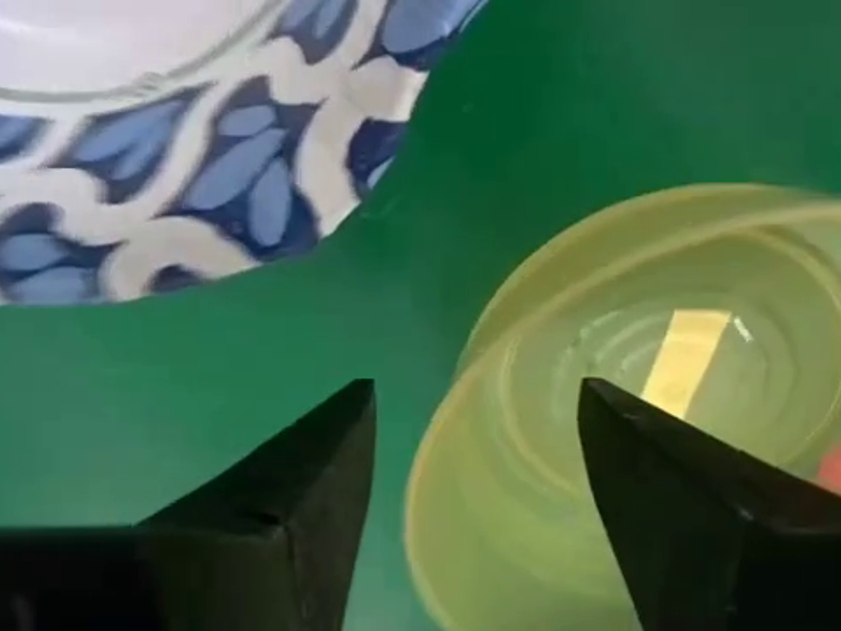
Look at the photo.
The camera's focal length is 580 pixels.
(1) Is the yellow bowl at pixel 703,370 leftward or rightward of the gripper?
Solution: right
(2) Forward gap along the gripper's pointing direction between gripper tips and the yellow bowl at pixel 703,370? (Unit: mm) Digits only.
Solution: 19
